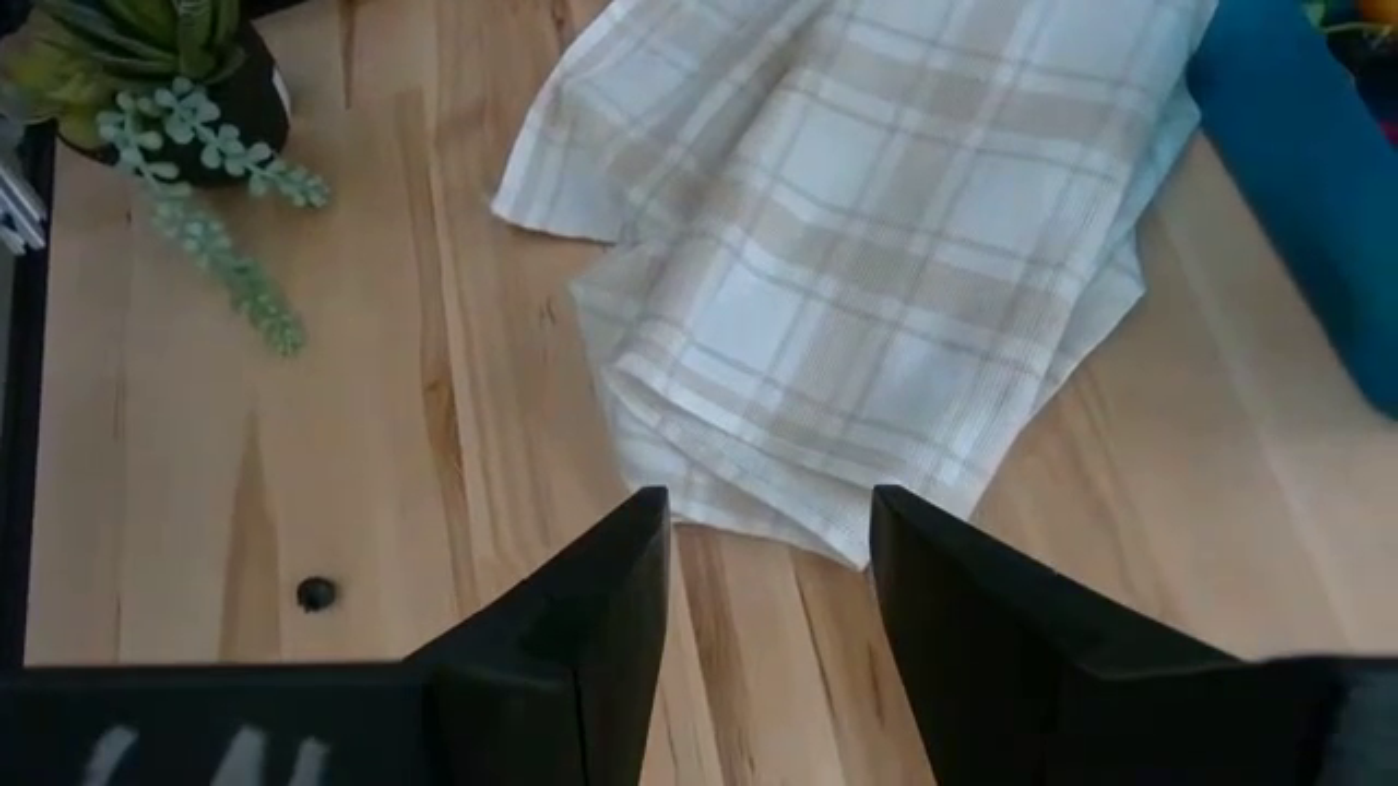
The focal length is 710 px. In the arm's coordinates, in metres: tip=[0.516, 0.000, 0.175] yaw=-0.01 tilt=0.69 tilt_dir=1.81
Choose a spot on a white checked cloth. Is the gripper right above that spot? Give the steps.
White checked cloth: pixel (877, 260)
Where the gripper would land: (832, 574)
Error right in the image: about 0.025 m
Error up in the image: about 0.117 m
Image right, in the arm's axes = (cos(yaw), sin(yaw)) = (cos(-0.01), sin(-0.01)) = (1.000, -0.010)
Image up, in the arm's axes = (-sin(yaw), cos(yaw)) = (0.010, 1.000)
Move = error right * image right + error up * image up = 0.025 * (1.000, -0.010) + 0.117 * (0.010, 1.000) = (0.026, 0.117) m
Goal = tip + move = (0.516, 0.000) + (0.026, 0.117) = (0.542, 0.117) m
Distance to move = sqrt(0.026^2 + 0.117^2) = 0.120 m
Lined up (within 0.02 m)? 0.120 >= 0.02, so no
